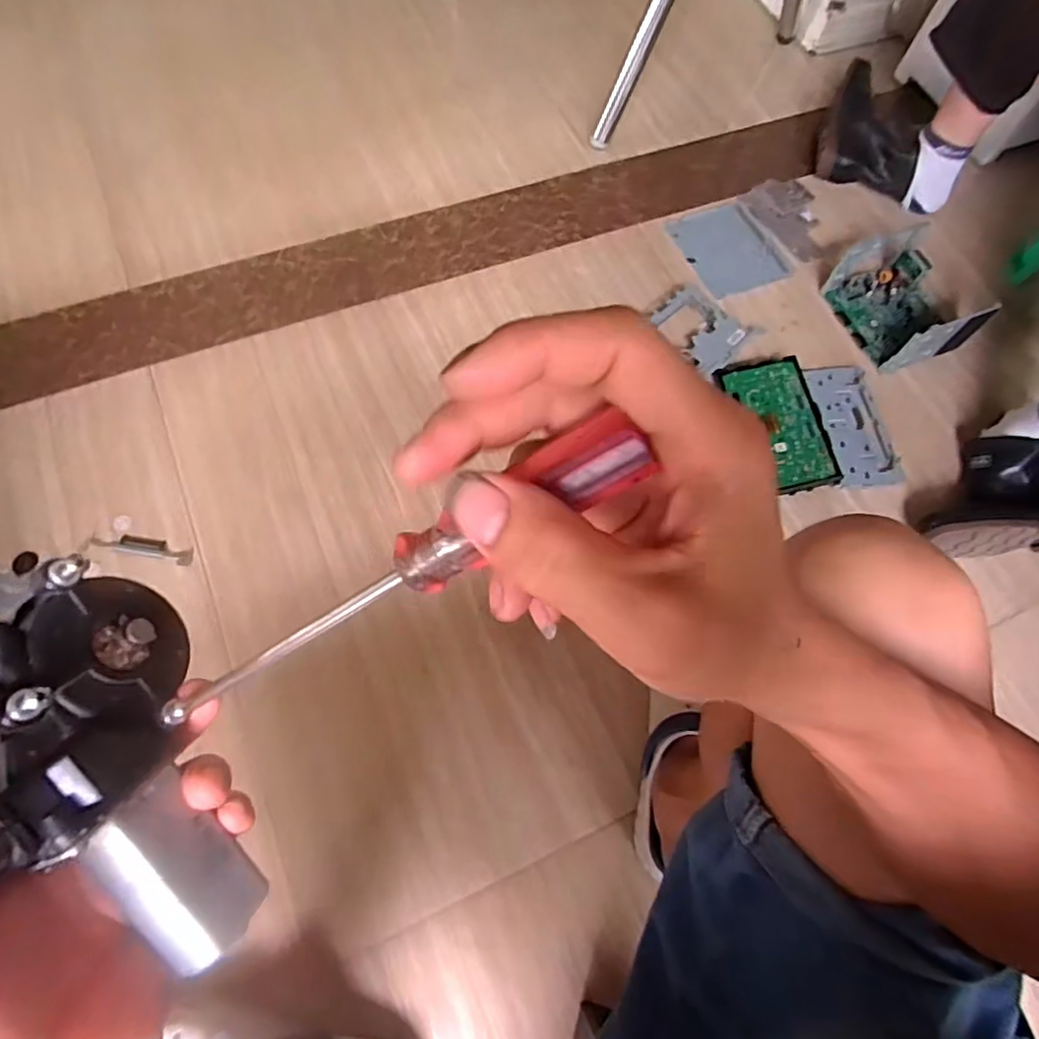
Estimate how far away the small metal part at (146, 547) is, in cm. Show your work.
Endpoints: (91, 537), (193, 560)
True span ≈ 12.9 cm
Span in the image = √((193 − 91)² + (560 − 537)²) = 105 px
Focal length ≈ 610 px
Depth = focal length × true span ÷ span in the image = 610 × 12.9 ÷ 105 = 74.9 cm
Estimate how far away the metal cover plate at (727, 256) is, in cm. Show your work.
Endpoints: (702, 210), (756, 289)
True span ≈ 15.8 cm
Span in the image = √((756 − 702)² + (289 − 210)²) = 96 px
Depth = focal length × true span ÷ span in the image = 610 × 15.8 ÷ 96 = 100.4 cm
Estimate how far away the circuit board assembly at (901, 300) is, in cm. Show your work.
Endpoints: (855, 243), (951, 351)
True span ≈ 22.5 cm
Span in the image = √((951 − 855)² + (351 − 243)²) = 144 px
Depth = focal length × true span ÷ span in the image = 610 × 22.5 ÷ 144 = 95.3 cm
